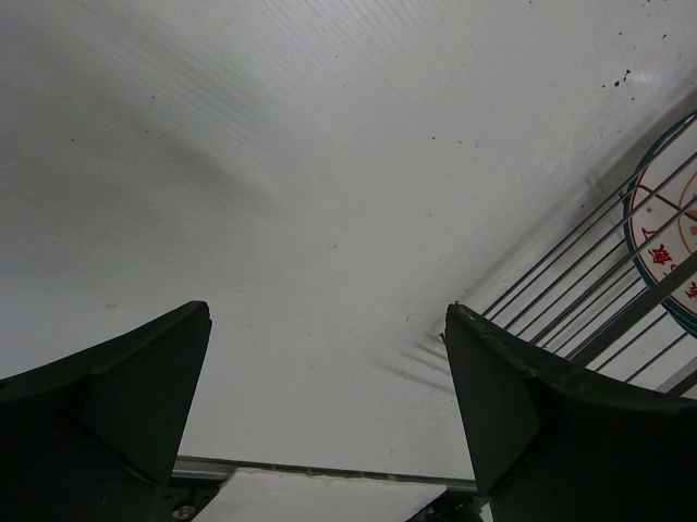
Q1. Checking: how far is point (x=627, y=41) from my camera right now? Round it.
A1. 28 cm

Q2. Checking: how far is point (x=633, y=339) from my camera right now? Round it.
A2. 54 cm

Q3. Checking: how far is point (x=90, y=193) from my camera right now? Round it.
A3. 21 cm

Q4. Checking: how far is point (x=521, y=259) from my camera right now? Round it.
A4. 39 cm

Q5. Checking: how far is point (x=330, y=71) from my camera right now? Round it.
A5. 22 cm

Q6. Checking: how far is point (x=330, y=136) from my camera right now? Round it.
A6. 24 cm

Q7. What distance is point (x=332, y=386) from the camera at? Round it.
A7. 40 cm

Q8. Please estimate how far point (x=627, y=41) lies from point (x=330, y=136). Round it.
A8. 22 cm

